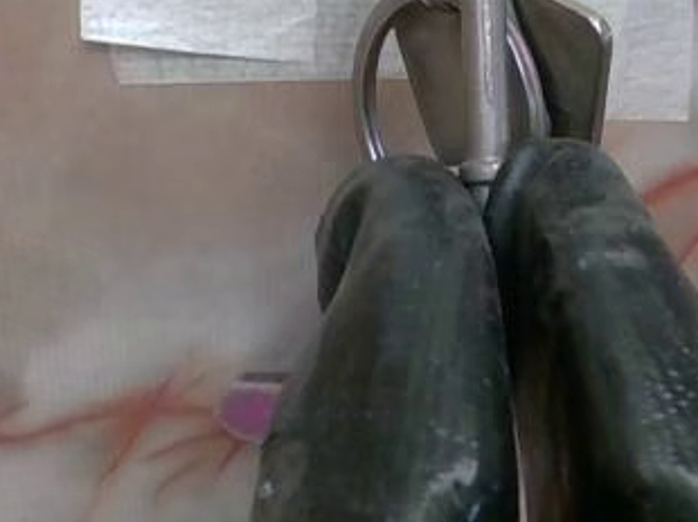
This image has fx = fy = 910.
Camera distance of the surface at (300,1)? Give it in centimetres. 12.8 cm from the camera.
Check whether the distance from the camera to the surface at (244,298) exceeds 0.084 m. yes
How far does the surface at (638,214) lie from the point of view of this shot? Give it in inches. Roughly 3.0 in from the viewpoint.
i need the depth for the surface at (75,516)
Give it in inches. Roughly 6.2 in from the viewpoint.
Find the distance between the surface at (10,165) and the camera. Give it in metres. 0.128 m.
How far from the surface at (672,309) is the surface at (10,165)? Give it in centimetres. It's about 9.6 cm.
